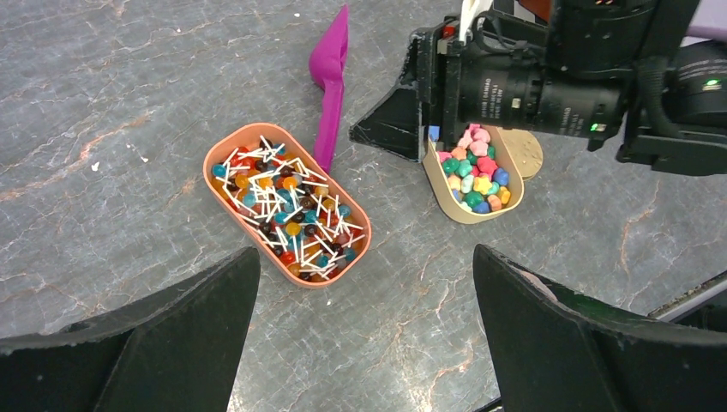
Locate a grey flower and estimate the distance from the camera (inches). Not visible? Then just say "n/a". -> n/a
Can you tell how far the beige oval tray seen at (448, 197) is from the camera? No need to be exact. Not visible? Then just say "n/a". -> 17 inches
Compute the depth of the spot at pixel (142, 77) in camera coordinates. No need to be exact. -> 17 inches
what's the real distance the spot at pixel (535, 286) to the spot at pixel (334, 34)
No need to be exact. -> 17 inches
